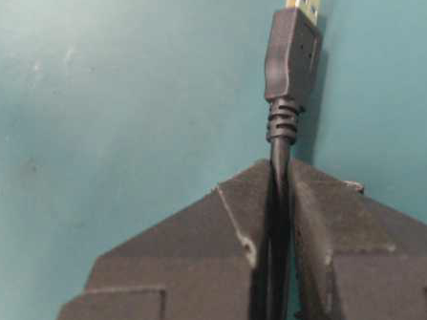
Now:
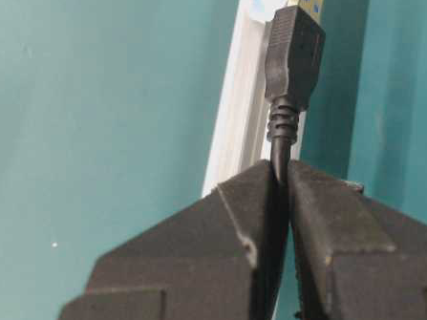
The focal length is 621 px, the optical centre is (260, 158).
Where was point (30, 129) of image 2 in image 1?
out of view
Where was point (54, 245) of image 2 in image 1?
out of view
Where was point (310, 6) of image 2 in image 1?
moved
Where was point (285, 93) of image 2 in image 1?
moved
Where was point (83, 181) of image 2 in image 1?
out of view
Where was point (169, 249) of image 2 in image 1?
on the gripper
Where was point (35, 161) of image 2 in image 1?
out of view
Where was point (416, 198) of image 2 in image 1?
out of view
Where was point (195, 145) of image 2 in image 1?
out of view
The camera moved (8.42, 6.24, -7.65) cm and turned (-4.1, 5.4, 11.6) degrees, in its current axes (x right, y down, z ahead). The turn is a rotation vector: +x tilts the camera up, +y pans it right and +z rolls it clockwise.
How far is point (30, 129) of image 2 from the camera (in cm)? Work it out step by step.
In image 1: out of view, so can't triangulate
Depth ≈ 22.9 cm
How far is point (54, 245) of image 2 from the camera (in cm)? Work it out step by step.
In image 1: out of view, so can't triangulate
Depth ≈ 21.7 cm
